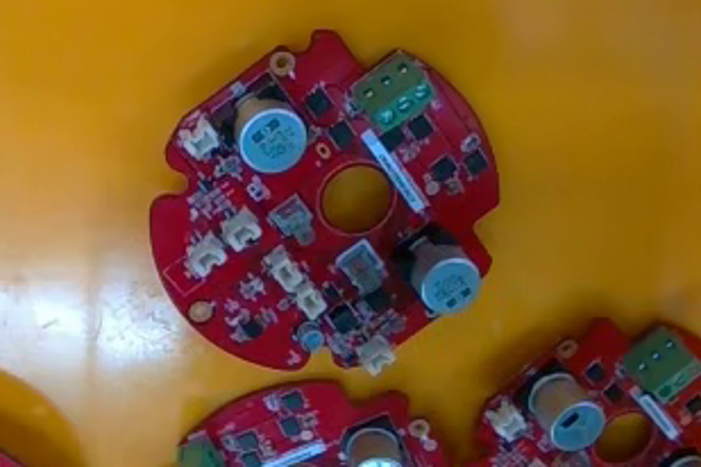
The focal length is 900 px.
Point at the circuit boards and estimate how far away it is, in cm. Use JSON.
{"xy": [323, 200], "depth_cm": 23.0}
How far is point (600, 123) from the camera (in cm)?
23.1
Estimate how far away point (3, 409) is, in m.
0.261
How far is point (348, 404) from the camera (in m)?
0.262
